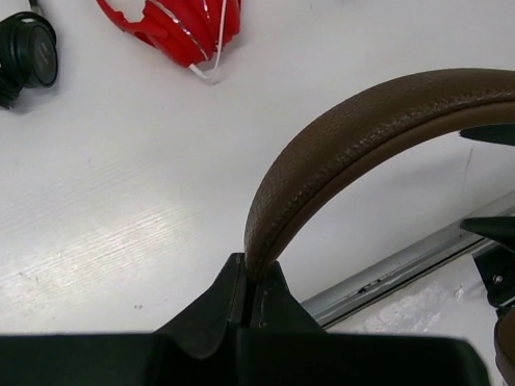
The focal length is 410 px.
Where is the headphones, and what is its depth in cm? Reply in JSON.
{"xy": [190, 28], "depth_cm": 43.1}
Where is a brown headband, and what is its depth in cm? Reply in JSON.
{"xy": [405, 111], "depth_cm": 10.2}
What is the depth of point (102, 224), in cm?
47.0
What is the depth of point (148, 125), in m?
0.487
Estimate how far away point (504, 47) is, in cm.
58.6
